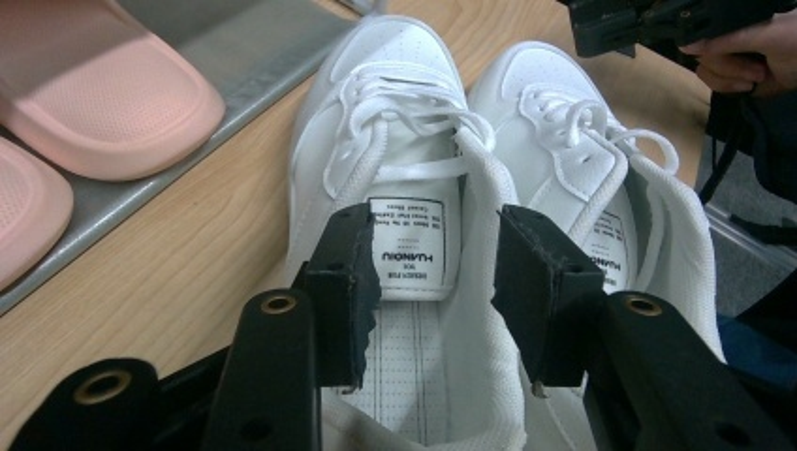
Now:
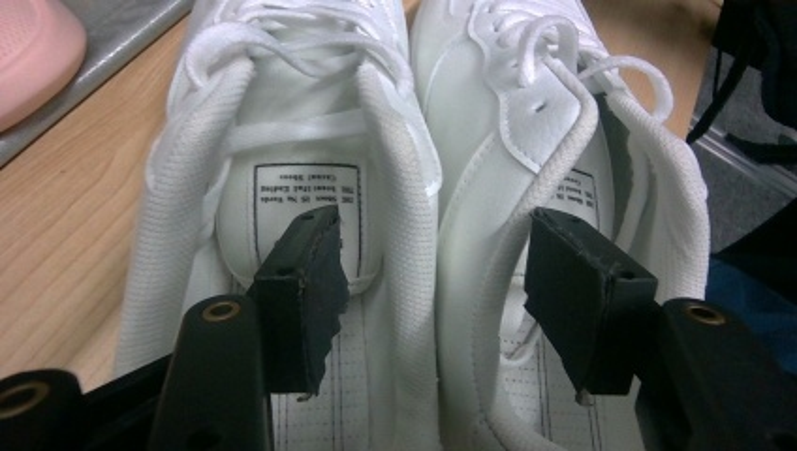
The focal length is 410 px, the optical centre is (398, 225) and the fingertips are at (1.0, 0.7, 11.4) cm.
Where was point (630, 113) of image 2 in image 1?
[648, 168]
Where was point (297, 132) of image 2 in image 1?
[405, 173]
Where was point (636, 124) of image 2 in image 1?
[652, 176]
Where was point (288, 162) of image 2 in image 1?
[393, 196]
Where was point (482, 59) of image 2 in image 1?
[533, 129]
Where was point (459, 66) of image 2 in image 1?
[515, 134]
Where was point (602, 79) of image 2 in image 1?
[623, 146]
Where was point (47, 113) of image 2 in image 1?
[189, 160]
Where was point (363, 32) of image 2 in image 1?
[454, 107]
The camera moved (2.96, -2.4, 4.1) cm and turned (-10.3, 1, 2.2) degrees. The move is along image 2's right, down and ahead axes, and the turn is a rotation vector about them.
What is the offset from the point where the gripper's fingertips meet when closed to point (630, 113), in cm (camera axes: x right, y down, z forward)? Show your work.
Match in image 1: (648, 168)
Lens distortion: small
Without the rotation = (648, 168) rotated by (10.3, -1, -2.2) degrees = (645, 81)
Disparity in y = 81 − 113 = -32 px
Pixels from centre = 81 − 225 = -144 px
Depth = (focal length × move down − pixels from centre × move ahead) ÷ disparity = (410 × (-2.4) − (-144) × 4.1) ÷ (-32) = (-984 − (-590.4)) ÷ (-32) = -393.6 ÷ (-32) = 12.3 cm
Right of the camera = (x − centre x) × depth ÷ focal length = (630 − 398) × 12.3 ÷ 410 = 7.0 cm
Down from the camera = (y − centre y) × depth ÷ focal length = (113 − 225) × 12.3 ÷ 410 = -3.4 cm
From the fingertips = (right, down, depth) − fingertips = (7.0, -3.4, 12.3) − (1.0, 0.7, 11.4) = (6.0, -4.1, 0.9) cm
If I closed now, would that point be between the fingertips? no
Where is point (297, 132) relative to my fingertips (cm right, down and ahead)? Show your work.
Match in image 1: (405, 173)
Lens distortion: small
Without the rotation = (405, 173) rotated by (10.3, -1, -2.2) degrees = (394, 95)
Disparity in x = 394 − 297 = 97 px
Pixels from centre = 394 − 398 = -4 px
Depth = (focal length × move right − pixels from centre × move ahead) ÷ disparity = (410 × 2.96 − (-4) × 4.1) ÷ 97 = (1213.6 − (-16.4)) ÷ 97 = 1230 ÷ 97 = 12.7 cm
Right of the camera = (x − centre x) × depth ÷ focal length = (297 − 398) × 12.7 ÷ 410 = -3.1 cm
Down from the camera = (y − centre y) × depth ÷ focal length = (132 − 225) × 12.7 ÷ 410 = -2.9 cm
From the fingertips = (right, down, depth) − fingertips = (-3.1, -2.9, 12.7) − (1.0, 0.7, 11.4) = (-4.1, -3.6, 1.3) cm
If I closed now, would that point be between the fingertips? no
